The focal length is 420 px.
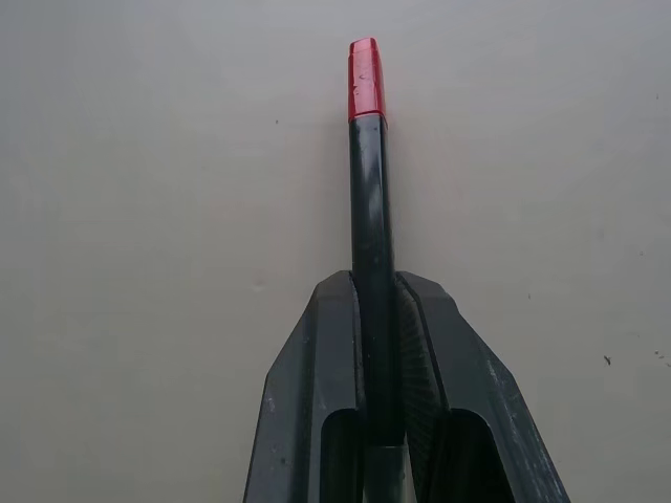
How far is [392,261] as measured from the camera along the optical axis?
9.6 cm

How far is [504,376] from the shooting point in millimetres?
65

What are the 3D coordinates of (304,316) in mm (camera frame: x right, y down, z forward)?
(-6, 12, 78)

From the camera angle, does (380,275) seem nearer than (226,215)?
Yes

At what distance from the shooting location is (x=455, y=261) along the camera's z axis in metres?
0.107

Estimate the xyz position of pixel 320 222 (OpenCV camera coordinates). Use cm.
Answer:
(-0.4, -0.8, 11.5)

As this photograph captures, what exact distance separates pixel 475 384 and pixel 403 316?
0.025 m

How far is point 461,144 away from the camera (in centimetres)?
11.9

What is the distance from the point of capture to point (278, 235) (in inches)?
4.51

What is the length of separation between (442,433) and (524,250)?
0.062 m

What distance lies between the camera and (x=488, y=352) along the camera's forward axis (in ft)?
0.225

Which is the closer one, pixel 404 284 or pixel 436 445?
pixel 436 445

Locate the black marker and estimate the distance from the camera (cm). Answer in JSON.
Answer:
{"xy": [372, 210], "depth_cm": 9.9}

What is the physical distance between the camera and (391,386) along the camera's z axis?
0.083 meters

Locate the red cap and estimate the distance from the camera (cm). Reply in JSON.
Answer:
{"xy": [364, 78], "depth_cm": 11.0}

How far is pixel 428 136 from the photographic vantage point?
0.395ft

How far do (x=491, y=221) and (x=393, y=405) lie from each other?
56mm

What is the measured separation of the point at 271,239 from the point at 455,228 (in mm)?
50

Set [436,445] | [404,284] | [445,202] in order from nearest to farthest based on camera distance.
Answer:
1. [436,445]
2. [404,284]
3. [445,202]
